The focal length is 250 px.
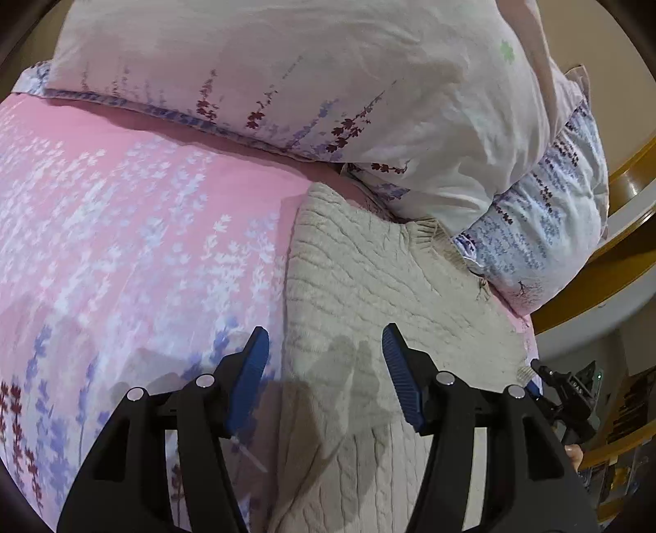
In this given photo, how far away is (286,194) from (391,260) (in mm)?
104

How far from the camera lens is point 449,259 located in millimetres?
291

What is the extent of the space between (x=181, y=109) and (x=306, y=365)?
188 millimetres

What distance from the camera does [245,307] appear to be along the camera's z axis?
0.13 m

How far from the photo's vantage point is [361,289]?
17.7 centimetres

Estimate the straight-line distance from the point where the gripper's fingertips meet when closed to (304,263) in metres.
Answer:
0.05

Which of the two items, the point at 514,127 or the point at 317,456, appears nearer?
the point at 317,456

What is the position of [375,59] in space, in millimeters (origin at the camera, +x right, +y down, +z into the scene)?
(29, -125, 111)

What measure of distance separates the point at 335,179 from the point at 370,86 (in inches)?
3.93

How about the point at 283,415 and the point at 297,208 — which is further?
the point at 297,208

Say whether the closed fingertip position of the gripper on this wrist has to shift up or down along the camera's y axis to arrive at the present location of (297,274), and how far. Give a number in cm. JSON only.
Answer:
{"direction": "up", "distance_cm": 3.0}

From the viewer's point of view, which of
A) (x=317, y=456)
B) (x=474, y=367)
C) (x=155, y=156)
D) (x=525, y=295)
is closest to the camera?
(x=317, y=456)

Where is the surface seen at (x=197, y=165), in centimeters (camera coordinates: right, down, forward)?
(-8.9, -7.1, 14.9)

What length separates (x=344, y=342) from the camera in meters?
0.15

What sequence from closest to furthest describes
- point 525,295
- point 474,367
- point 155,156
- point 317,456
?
point 317,456
point 155,156
point 474,367
point 525,295

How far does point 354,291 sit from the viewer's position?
171 mm

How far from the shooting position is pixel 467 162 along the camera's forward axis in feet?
0.59

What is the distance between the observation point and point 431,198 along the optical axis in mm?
220

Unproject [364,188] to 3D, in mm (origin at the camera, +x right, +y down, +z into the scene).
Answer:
(38, -77, 238)

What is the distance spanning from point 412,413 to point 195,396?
7.1 centimetres

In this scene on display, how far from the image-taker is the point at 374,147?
17.4cm

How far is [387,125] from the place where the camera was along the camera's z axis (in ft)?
0.51

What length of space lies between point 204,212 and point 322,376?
0.12 m

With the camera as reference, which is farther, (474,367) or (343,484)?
(474,367)

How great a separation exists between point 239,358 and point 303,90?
153 millimetres

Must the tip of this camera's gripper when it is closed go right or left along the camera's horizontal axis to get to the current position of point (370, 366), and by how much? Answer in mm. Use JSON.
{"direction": "right", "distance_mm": 28}

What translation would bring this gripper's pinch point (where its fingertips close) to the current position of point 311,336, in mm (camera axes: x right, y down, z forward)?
(-8, 3, 4)
